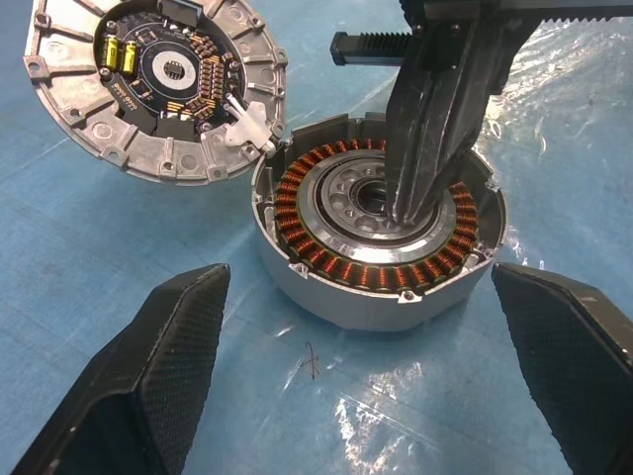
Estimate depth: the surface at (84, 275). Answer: Its depth is about 6.1 in.
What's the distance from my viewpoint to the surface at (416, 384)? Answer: Somewhere near 5.1 in.
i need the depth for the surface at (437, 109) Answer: Somewhere near 5.0 in.
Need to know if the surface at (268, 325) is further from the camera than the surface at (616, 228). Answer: Nope.
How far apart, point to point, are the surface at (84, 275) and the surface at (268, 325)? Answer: That's roughly 3.1 in.
